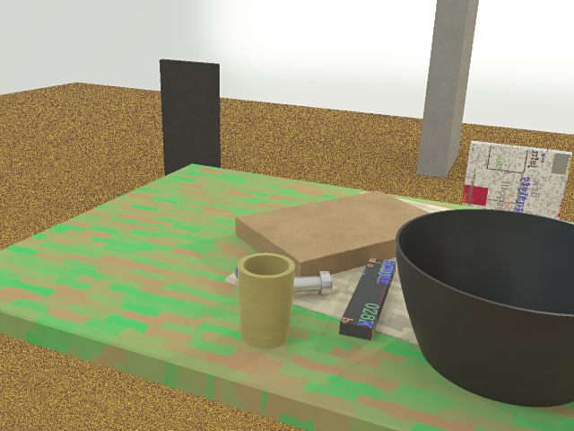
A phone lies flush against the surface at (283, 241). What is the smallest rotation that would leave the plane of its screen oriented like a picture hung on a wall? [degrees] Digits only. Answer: 90
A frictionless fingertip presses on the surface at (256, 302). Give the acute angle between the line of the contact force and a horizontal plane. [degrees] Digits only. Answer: 2
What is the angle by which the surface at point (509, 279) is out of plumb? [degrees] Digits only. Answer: 21
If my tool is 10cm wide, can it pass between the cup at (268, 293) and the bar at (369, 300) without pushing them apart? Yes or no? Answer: no
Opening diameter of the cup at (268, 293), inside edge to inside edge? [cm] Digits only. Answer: 4
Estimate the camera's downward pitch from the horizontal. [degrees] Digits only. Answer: 21
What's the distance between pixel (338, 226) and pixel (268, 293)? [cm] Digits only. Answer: 25
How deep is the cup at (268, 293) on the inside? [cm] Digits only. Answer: 6
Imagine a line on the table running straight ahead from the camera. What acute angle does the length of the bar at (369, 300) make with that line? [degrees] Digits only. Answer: 18
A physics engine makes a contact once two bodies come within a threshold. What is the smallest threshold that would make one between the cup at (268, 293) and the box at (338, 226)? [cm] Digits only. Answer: 8
